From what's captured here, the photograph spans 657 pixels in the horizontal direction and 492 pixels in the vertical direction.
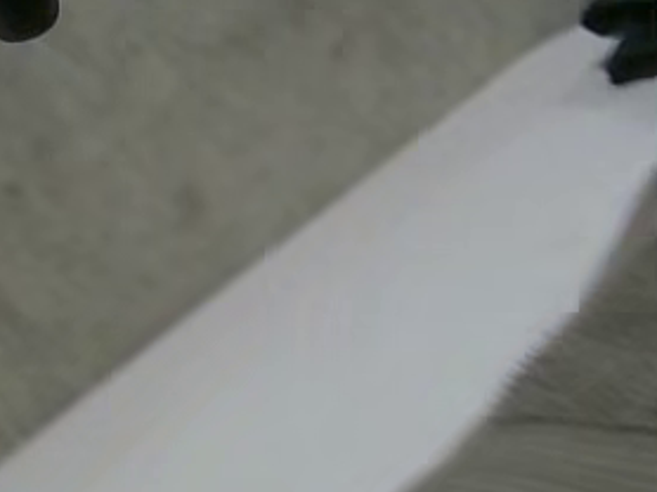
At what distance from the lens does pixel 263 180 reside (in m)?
0.77

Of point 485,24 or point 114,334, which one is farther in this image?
point 485,24

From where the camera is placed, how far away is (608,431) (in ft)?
0.96

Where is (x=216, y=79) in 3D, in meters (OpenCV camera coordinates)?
(-0.092, -0.134, 0.753)

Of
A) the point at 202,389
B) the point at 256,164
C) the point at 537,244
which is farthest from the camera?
the point at 256,164

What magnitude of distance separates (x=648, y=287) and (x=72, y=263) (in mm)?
438

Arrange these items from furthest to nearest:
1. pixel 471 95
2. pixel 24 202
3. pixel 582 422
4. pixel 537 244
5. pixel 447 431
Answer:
1. pixel 471 95
2. pixel 24 202
3. pixel 537 244
4. pixel 447 431
5. pixel 582 422

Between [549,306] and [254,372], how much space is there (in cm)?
18.7

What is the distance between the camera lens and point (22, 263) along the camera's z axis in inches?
25.62

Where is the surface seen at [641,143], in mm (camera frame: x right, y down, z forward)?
(172, -56, 523)

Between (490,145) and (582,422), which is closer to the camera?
(582,422)

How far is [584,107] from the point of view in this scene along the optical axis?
64.8cm

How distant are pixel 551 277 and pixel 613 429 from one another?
13.8cm

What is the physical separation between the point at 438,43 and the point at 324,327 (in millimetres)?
452

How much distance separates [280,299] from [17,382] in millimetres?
197

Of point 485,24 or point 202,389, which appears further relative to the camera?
point 485,24

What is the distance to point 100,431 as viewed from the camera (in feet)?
1.87

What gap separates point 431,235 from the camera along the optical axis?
1.885 feet

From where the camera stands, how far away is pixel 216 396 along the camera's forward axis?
1.686ft

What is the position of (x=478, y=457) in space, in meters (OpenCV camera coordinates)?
(0.051, 0.072, 0.318)

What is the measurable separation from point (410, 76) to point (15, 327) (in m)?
0.43

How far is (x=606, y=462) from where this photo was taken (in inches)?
10.95

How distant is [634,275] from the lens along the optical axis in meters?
0.38
